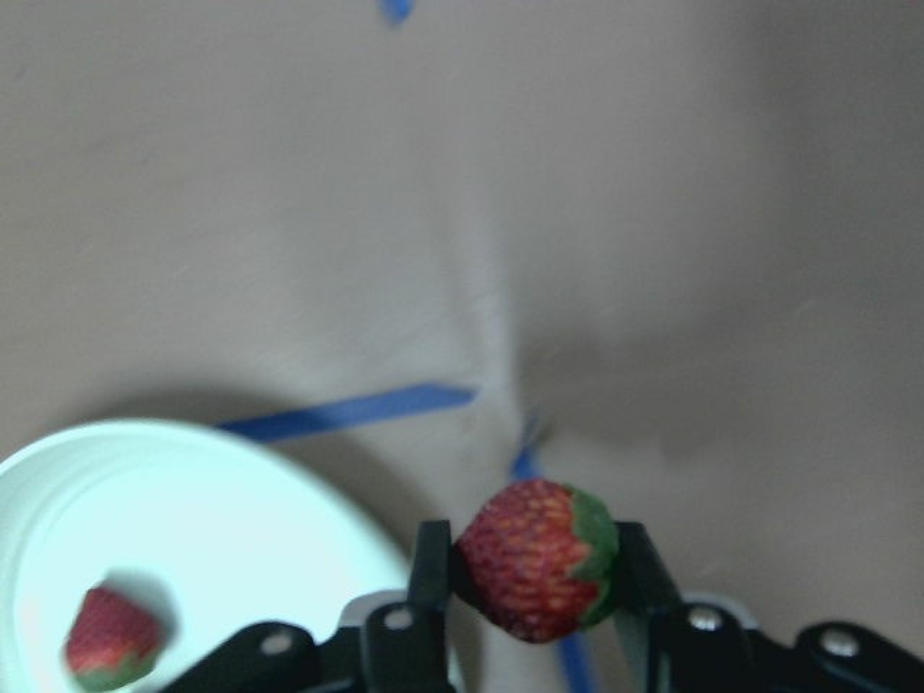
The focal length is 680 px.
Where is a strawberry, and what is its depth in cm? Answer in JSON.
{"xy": [539, 560], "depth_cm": 13.2}
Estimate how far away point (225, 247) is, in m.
0.222
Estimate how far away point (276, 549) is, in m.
0.238
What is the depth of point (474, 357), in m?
0.219
